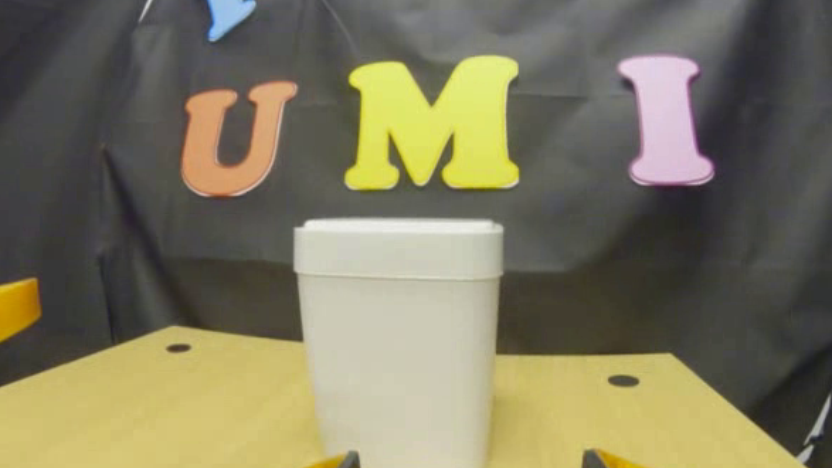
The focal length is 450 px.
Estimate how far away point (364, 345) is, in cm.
41.9
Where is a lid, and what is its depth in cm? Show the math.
Position in the image: (400, 250)
Opposite edges: (295, 248), (501, 248)
Span in pixels = 501 − 295 = 206 px
True span ≈ 19.4 cm
Distance from the camera = focal length × true span / span in pixels = 450 × 19.4 / 206 = 42.4 cm
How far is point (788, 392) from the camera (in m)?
0.791
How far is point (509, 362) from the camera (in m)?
0.832
